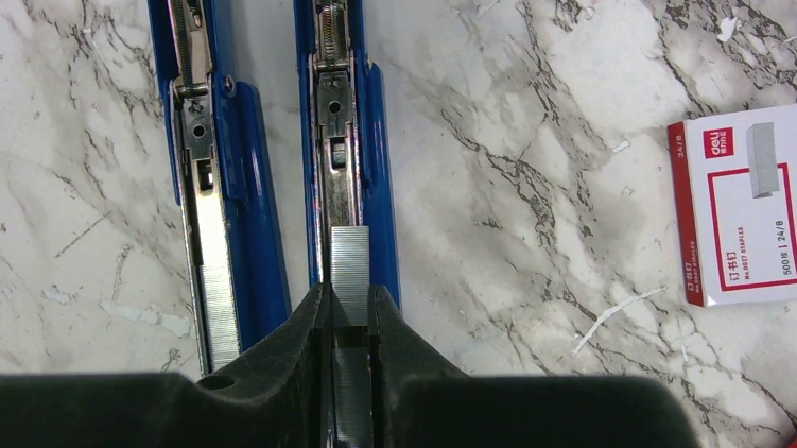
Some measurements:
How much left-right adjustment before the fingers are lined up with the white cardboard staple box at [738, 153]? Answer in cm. right by 13.5 cm
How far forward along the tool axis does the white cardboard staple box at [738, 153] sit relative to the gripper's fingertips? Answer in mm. about 44 mm
